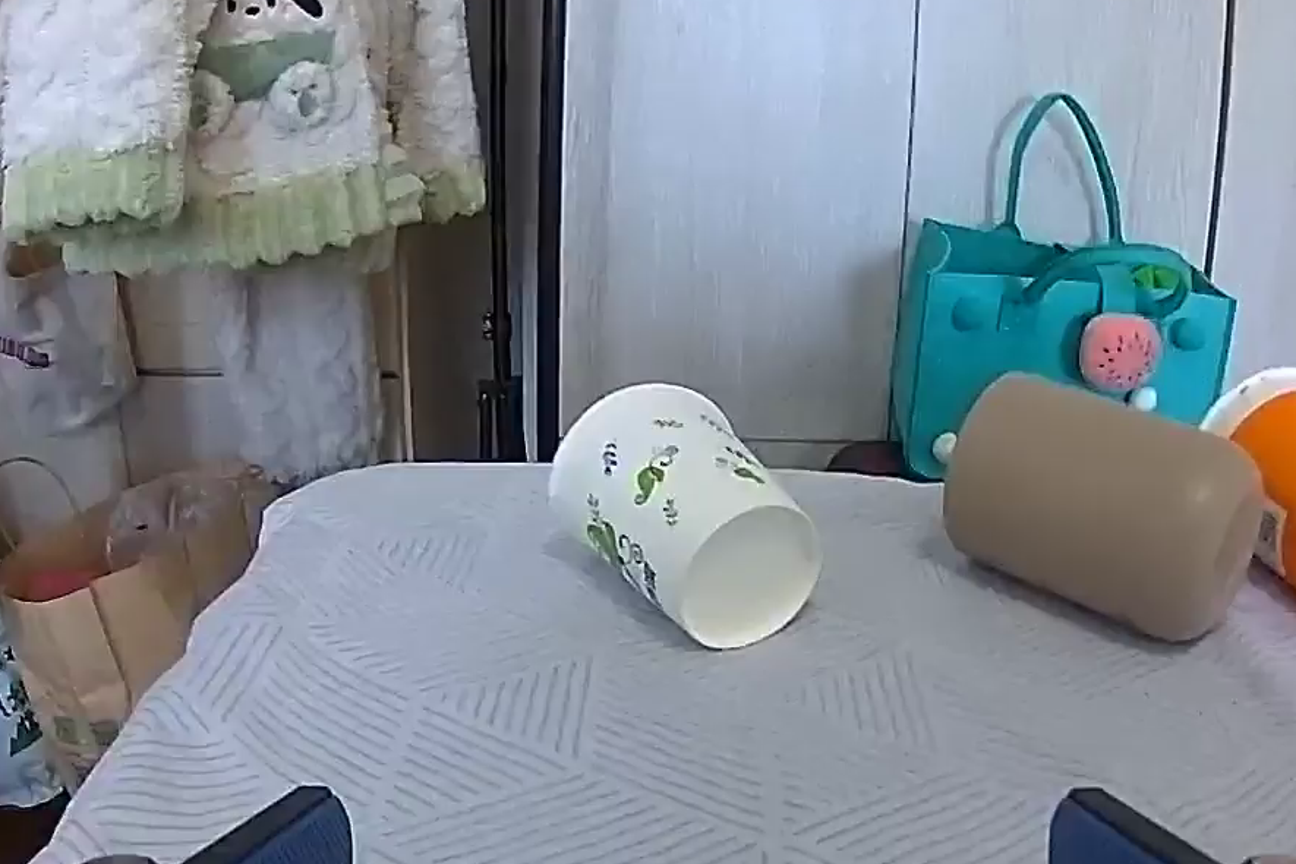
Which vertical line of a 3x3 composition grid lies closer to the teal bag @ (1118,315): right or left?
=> Right.
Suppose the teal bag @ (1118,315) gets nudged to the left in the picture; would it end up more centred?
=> Yes.
